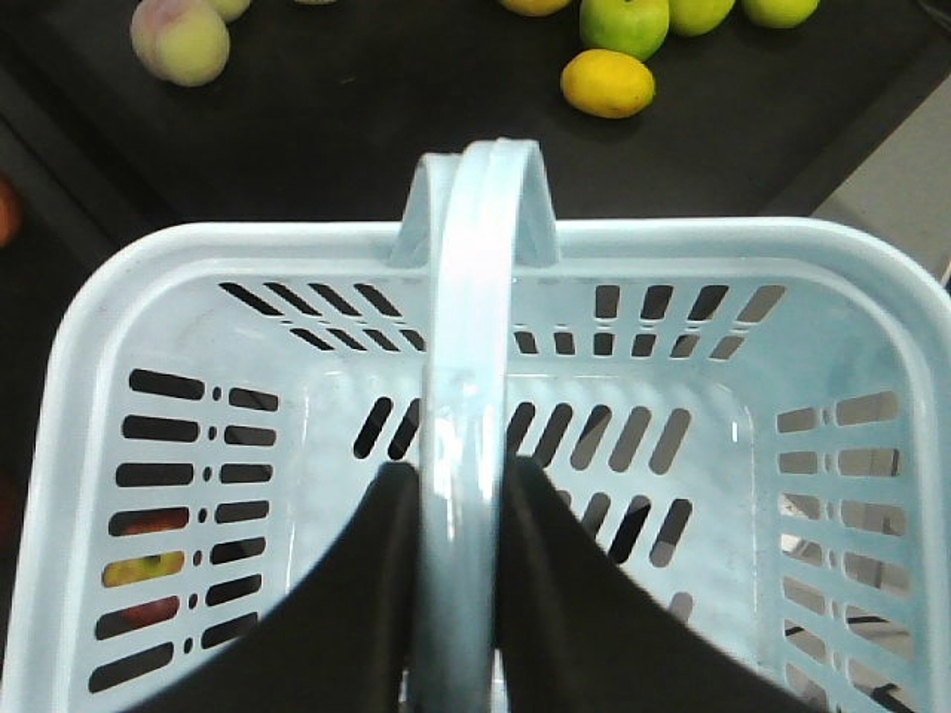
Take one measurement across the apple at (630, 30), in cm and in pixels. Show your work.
Actual span ≈ 7.7 cm
Opposite edges: (580, 30), (667, 30)
Span in the image = 667 - 580 = 87 px
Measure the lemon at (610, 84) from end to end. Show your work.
Actual span ≈ 8.2 cm
Opposite edges: (563, 75), (654, 93)
Span in the image = sqrt((654 - 563)^2 + (93 - 75)^2) = 93 px
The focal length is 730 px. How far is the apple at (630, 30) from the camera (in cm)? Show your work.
Depth = focal length * actual span / span in the image = 730 * 7.7 / 87 = 64.6 cm
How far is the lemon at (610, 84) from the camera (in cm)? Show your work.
Depth = focal length * actual span / span in the image = 730 * 8.2 / 93 = 64.4 cm
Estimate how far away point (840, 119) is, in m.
0.680
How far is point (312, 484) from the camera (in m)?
0.348
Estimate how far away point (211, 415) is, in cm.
29.0
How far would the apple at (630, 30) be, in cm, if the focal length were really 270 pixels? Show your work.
Depth = focal length * actual span / span in the image = 270 * 7.7 / 87 = 23.9 cm
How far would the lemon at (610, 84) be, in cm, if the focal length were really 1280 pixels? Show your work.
Depth = focal length * actual span / span in the image = 1280 * 8.2 / 93 = 112.9 cm
